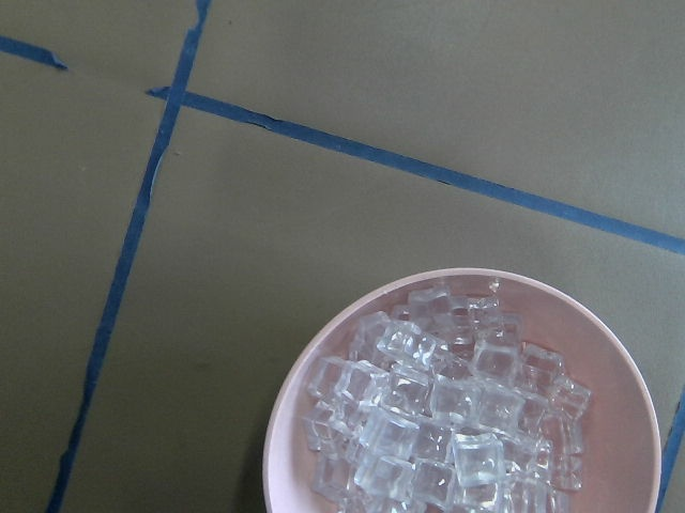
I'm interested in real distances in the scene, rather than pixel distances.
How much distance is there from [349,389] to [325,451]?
0.05 metres

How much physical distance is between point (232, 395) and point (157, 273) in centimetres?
9.8

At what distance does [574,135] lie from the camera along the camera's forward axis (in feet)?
1.13

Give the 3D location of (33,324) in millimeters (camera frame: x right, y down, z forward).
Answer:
(-210, 47, 334)

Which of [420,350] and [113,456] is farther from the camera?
[113,456]

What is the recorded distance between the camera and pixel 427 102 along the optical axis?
1.116 feet

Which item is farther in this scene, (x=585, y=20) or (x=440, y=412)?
(x=585, y=20)

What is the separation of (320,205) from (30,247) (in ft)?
0.65

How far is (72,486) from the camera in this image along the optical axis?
1.106ft

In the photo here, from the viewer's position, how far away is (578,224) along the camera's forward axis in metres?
0.35

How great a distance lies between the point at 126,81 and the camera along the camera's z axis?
0.33 m

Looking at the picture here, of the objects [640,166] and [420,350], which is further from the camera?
[640,166]

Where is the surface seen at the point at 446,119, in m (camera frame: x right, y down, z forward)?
(0.071, -0.094, 0.341)

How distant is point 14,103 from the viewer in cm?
33.0

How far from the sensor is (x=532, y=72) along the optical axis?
34.3cm

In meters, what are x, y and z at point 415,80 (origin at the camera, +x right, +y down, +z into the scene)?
(0.049, -0.120, 0.340)

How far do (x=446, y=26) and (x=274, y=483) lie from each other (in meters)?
0.31

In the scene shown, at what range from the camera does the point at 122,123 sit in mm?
333

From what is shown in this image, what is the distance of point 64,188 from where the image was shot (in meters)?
0.33

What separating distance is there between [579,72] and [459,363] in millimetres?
220

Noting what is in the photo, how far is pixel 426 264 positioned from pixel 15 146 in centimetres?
28.9
